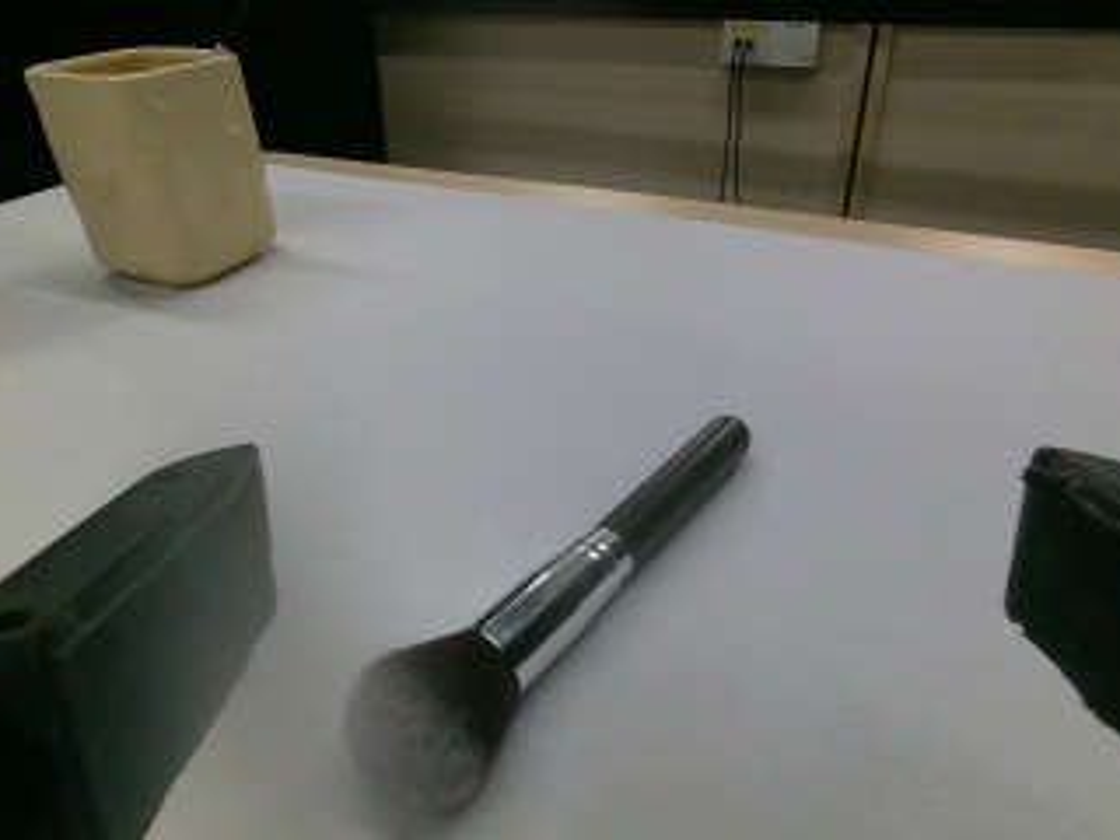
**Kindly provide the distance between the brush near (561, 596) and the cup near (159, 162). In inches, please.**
12.5

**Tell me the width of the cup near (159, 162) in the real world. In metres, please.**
0.098

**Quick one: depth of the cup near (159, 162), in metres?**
0.373

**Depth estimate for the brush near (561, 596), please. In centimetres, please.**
19.9

